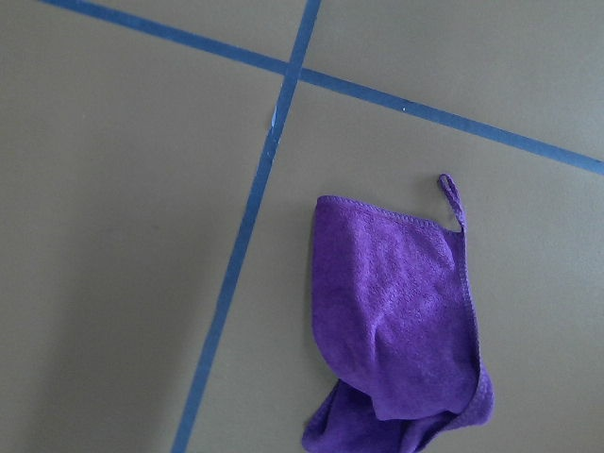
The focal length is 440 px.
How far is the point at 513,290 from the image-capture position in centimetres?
33.6

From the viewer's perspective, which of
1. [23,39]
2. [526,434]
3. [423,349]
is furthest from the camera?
[526,434]

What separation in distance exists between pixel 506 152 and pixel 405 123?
82 millimetres

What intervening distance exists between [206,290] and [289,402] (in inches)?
4.07

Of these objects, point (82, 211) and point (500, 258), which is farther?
point (500, 258)

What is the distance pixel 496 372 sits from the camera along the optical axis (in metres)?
0.335

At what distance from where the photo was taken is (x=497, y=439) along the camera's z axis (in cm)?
33.5

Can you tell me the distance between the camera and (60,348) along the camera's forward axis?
0.309 m

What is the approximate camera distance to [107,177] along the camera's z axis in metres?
0.311

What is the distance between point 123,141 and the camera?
1.023 feet

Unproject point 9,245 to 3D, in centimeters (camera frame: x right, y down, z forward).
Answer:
(-20.6, 1.5, 30.6)

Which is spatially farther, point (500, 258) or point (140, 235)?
point (500, 258)

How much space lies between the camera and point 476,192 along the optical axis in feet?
1.092

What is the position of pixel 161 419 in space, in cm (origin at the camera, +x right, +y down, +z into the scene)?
(-10.2, 14.1, 31.5)

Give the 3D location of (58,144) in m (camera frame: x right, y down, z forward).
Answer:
(-0.173, -0.057, 0.308)

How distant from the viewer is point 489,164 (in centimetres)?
33.3

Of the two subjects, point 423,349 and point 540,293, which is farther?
point 540,293

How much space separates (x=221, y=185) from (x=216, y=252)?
4.9 cm

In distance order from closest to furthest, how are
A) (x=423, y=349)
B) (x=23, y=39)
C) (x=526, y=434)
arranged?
1. (x=423, y=349)
2. (x=23, y=39)
3. (x=526, y=434)

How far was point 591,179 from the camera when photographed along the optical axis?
339mm

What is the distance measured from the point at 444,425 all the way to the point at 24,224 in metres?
0.318

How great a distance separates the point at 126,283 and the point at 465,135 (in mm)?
274

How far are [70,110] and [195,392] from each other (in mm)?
220
